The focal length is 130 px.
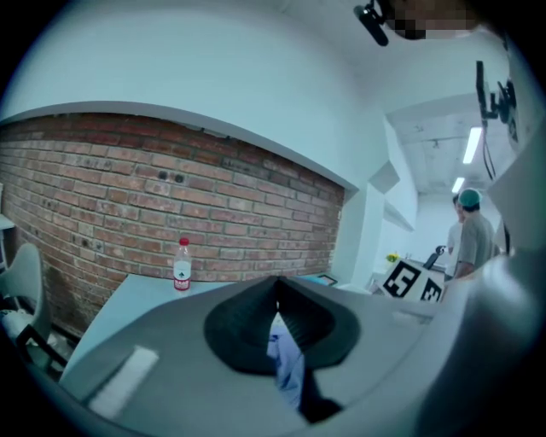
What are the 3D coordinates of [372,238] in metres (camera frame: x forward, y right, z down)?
(0.886, 0.792, 0.198)

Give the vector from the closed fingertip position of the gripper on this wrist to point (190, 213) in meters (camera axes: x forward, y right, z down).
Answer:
(0.375, -0.358, -0.055)

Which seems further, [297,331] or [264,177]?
[264,177]

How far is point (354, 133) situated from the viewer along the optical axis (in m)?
0.804

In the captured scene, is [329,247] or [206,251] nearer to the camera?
[206,251]

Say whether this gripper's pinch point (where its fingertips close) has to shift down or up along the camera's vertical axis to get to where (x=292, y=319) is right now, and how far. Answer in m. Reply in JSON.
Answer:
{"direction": "down", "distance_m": 0.027}

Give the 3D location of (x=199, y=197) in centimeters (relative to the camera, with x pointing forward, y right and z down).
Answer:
(49.8, -31.7, -7.0)

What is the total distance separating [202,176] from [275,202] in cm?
37.5

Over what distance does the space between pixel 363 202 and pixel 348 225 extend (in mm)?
205

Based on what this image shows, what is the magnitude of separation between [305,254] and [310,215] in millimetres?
258

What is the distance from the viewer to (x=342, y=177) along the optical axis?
73.0cm

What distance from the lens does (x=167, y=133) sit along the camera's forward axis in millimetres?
401

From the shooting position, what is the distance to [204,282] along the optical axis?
519mm

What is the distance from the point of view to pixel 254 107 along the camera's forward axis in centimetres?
43.8

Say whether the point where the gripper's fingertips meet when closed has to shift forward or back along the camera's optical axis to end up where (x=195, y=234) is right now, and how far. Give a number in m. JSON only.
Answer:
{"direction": "forward", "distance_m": 0.389}

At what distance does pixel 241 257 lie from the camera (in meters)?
0.602

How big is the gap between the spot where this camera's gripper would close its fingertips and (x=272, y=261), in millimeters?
616

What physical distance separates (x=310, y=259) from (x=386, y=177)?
866mm

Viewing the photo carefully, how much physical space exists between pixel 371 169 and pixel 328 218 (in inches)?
19.00

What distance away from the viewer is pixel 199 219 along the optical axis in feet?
1.650

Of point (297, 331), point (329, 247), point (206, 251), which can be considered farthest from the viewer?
point (329, 247)

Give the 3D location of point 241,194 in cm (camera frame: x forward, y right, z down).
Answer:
(58.6, -15.1, -9.3)

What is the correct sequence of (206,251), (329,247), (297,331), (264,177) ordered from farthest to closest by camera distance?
(329,247) > (264,177) > (206,251) > (297,331)

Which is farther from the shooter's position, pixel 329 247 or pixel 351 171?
pixel 329 247

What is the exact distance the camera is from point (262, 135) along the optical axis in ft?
1.530

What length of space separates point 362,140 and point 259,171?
888 mm

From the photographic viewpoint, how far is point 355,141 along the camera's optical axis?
2.648ft
